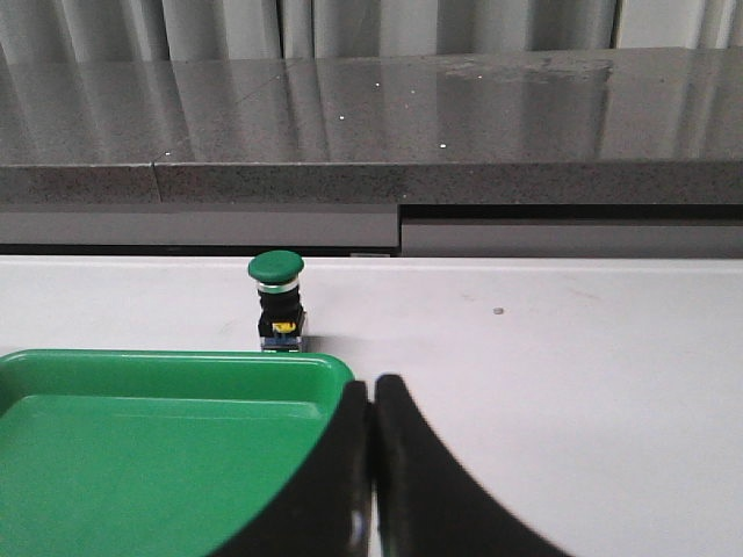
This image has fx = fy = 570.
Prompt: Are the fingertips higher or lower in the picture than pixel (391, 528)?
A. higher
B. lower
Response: A

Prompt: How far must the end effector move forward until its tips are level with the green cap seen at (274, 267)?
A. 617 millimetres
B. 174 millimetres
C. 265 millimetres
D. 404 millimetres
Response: C

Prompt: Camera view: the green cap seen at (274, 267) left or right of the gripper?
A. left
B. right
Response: A

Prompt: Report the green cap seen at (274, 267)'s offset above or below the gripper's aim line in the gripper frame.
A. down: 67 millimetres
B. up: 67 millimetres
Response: A

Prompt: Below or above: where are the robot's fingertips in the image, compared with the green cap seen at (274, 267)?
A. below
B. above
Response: A

